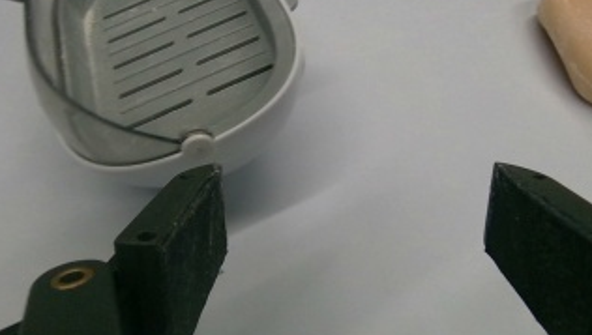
the point at x=441, y=141 camera depth: 18.8 cm
the point at x=141, y=60/the point at x=152, y=156 farther from lens: the point at x=141, y=60
measured distance the point at x=133, y=94 to the point at x=218, y=130: 5.3 cm
spatial distance the point at x=435, y=208 to the point at x=152, y=156: 11.2 cm
the point at x=218, y=130 camera distance: 12.4 cm
measured depth of the point at x=435, y=208: 16.8 cm
point-to-point distance the point at x=141, y=60–the point at x=368, y=191: 10.6 cm
